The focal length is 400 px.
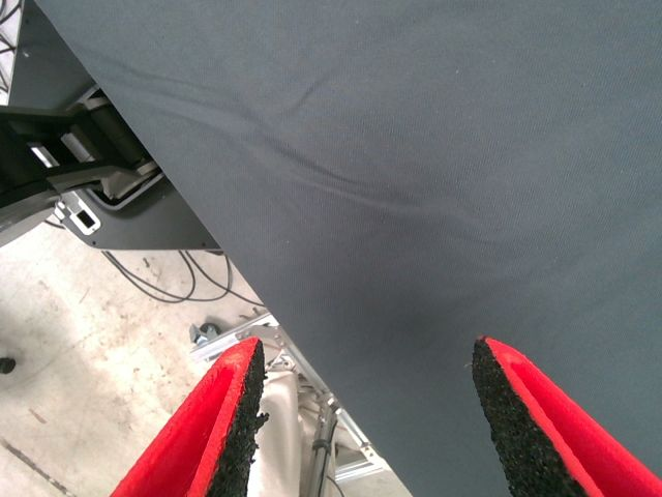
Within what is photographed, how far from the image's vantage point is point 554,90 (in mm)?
183

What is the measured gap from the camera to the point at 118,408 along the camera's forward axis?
5.433 ft

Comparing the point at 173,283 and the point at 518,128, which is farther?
the point at 173,283

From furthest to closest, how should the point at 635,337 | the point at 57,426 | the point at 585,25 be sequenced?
1. the point at 57,426
2. the point at 635,337
3. the point at 585,25

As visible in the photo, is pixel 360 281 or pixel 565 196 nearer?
pixel 565 196

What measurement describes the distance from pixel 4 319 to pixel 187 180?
5.887ft

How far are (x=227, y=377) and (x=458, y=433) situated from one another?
0.24m

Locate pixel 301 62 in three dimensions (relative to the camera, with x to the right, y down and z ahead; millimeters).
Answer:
(-16, -93, 191)

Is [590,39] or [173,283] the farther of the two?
[173,283]

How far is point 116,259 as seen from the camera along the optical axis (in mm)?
1347

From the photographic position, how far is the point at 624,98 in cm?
18.1

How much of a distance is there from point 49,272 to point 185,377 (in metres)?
0.62

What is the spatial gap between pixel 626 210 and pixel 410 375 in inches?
5.99

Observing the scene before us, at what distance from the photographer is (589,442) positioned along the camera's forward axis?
0.06m

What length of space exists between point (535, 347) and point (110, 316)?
155.0cm

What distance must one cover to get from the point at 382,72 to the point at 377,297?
0.399 ft

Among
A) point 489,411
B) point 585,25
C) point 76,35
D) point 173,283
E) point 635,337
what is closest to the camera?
point 489,411

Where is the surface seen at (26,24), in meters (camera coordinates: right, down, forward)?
(-0.610, -0.458, 0.784)

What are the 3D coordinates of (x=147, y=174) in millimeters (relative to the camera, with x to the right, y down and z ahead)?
(-381, -165, 810)

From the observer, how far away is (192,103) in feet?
0.67

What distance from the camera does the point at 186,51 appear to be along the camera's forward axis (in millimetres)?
195

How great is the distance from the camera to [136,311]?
4.698ft

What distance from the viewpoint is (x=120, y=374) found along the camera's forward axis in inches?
61.94
